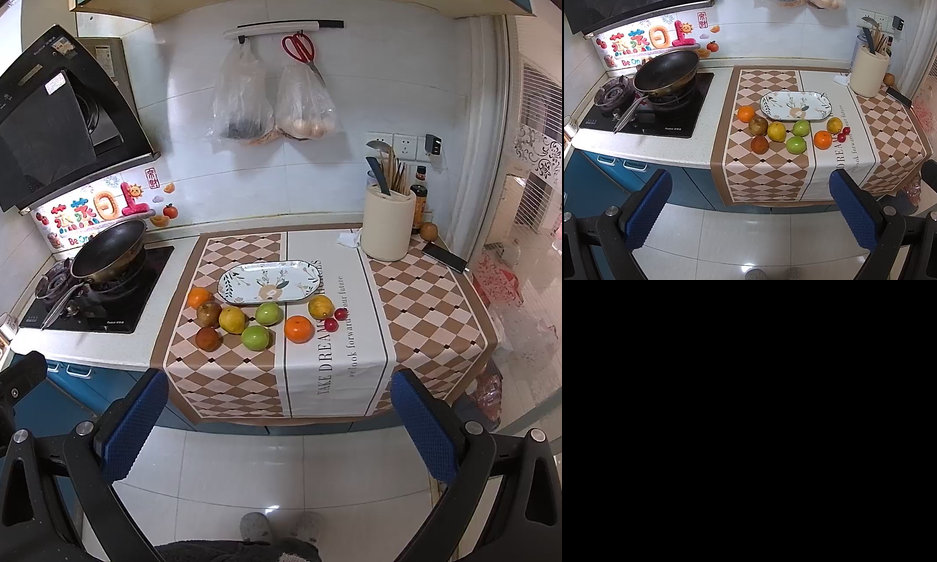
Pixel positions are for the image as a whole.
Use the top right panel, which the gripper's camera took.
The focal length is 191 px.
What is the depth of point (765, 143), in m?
0.593
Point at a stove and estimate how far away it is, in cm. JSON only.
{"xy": [646, 114], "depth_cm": 75.4}
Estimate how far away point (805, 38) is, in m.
0.841
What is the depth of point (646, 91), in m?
0.633
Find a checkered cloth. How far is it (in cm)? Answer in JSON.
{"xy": [767, 167], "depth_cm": 57.3}
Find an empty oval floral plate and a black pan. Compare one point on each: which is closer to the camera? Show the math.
Empty oval floral plate: at (796, 106), depth: about 73.6 cm
Black pan: at (666, 72), depth: about 83.1 cm
Depths: 73.6 < 83.1
Closer: empty oval floral plate
